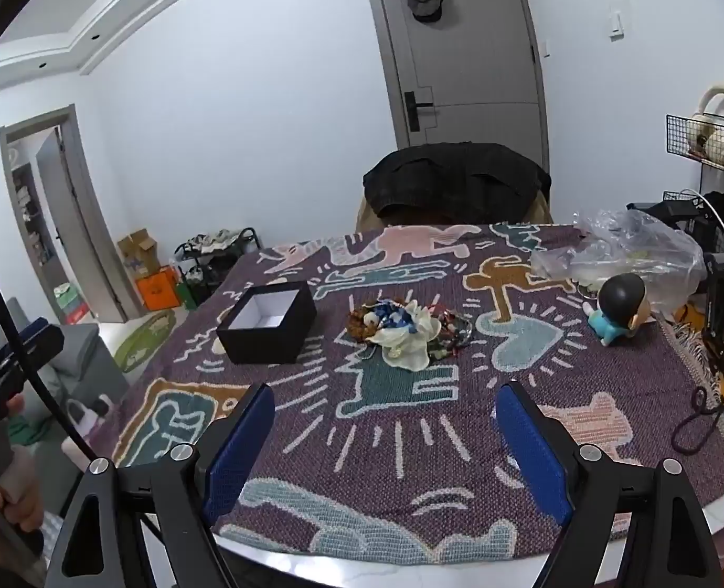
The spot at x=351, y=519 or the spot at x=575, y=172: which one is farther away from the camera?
spot at x=575, y=172

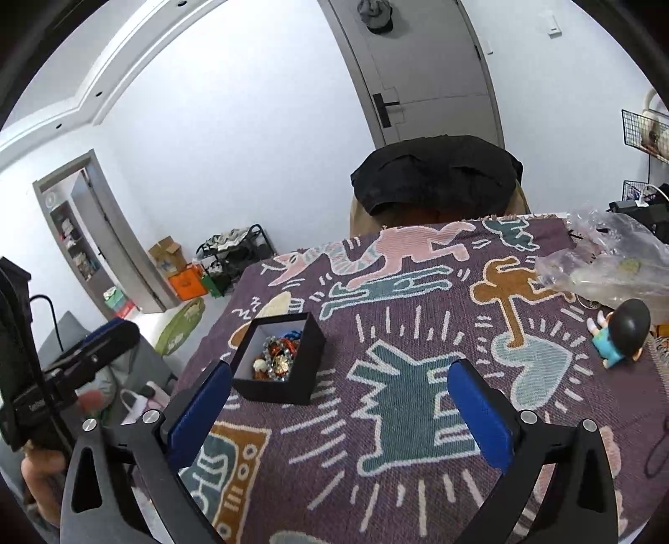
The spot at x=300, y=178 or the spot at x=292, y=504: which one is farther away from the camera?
spot at x=300, y=178

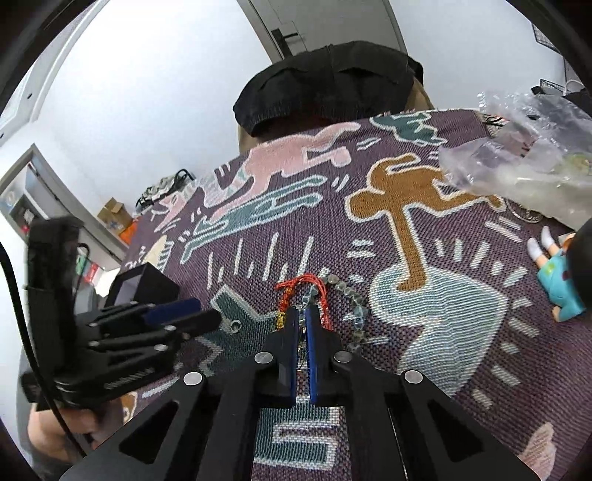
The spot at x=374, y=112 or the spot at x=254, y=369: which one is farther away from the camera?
spot at x=374, y=112

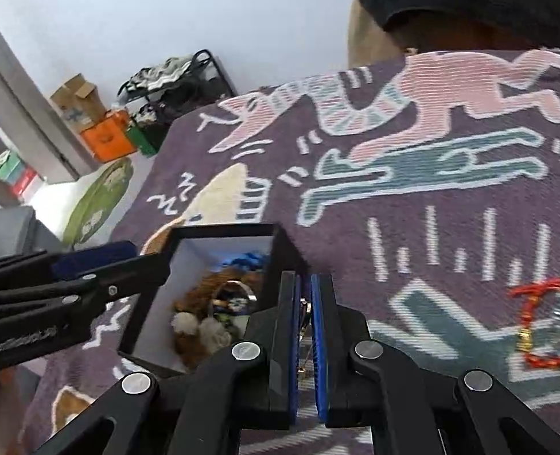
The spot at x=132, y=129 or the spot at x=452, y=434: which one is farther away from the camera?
spot at x=132, y=129

